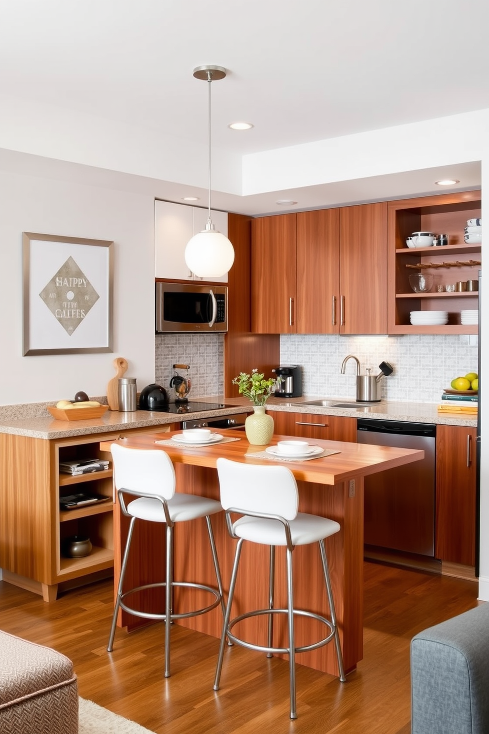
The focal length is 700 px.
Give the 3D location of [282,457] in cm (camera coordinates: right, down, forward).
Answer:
(16, 38, 296)

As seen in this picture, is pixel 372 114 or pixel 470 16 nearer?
pixel 470 16

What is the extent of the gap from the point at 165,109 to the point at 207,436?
1.81 meters

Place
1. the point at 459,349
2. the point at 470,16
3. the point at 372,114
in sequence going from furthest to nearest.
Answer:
the point at 459,349, the point at 372,114, the point at 470,16

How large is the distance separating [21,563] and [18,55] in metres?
2.62

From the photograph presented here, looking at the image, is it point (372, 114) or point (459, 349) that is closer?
point (372, 114)

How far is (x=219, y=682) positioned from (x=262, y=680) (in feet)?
0.64

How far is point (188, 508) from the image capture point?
10.1ft

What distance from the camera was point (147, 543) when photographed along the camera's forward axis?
3.48 meters

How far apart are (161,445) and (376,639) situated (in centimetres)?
137

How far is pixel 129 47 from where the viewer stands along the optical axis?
118 inches

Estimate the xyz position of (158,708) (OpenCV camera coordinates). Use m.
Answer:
(-0.33, 1.31, 2.70)

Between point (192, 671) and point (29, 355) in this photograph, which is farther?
point (29, 355)

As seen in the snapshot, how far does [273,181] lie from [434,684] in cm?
363

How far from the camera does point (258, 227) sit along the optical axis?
18.4ft

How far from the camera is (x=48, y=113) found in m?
3.74

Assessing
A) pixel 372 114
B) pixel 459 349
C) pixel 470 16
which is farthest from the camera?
pixel 459 349

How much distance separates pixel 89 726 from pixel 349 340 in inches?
144

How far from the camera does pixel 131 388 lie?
4.59m

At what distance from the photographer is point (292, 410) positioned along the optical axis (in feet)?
16.5

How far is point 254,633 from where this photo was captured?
3.26 metres

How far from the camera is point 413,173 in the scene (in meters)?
4.14

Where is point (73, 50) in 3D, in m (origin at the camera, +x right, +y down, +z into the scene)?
(-0.73, -1.36, 3.01)
